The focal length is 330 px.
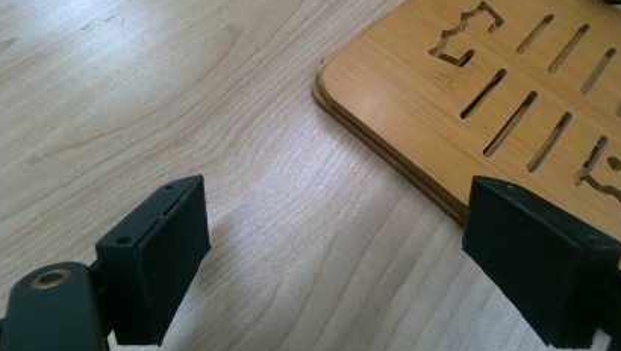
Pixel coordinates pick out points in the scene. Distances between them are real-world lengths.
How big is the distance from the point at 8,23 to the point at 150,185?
4.14 inches

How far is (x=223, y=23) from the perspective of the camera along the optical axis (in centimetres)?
15.1

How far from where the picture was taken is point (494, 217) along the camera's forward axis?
3.16 inches

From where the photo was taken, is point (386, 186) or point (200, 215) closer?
point (200, 215)

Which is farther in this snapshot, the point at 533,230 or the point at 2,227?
the point at 2,227

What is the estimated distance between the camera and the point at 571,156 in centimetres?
12.8

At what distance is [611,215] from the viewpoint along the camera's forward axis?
0.391ft

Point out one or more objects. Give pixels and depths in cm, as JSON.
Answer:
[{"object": "board", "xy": [471, 77], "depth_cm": 13.9}]

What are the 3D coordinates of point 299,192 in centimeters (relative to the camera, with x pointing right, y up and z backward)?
(-0.4, -0.6, -12.1)

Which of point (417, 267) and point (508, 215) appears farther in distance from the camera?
point (417, 267)

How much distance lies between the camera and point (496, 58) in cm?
14.5

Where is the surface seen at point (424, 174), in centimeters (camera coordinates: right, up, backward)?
(4.2, 0.0, -12.1)

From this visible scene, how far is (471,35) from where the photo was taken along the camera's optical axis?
14.9 centimetres

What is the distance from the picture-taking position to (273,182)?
4.81 inches

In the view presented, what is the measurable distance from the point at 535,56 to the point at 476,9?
0.035m

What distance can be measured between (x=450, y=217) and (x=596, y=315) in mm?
61

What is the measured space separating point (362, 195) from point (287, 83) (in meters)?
0.058

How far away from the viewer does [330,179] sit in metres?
0.124
